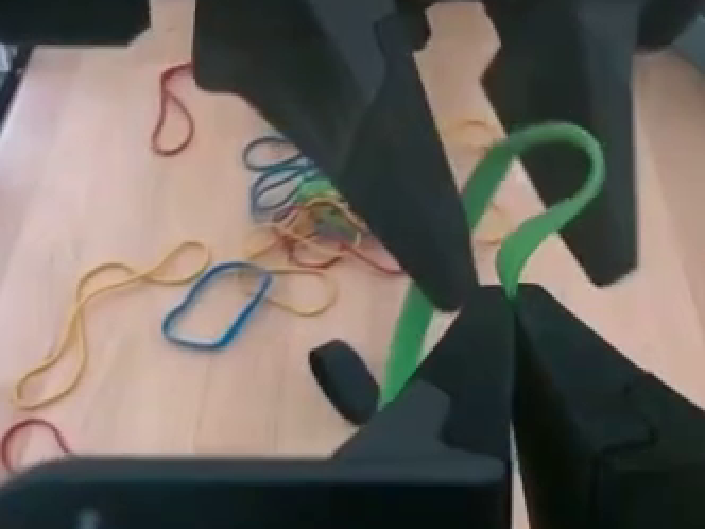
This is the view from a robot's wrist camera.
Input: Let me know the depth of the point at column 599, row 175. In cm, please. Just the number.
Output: 13.0
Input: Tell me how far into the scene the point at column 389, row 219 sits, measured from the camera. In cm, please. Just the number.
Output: 12.3
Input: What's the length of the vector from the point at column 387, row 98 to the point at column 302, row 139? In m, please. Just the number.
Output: 0.029
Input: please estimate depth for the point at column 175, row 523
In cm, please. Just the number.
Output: 3.7
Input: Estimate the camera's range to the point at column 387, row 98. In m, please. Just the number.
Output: 0.118
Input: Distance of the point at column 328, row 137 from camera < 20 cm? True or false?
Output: True.
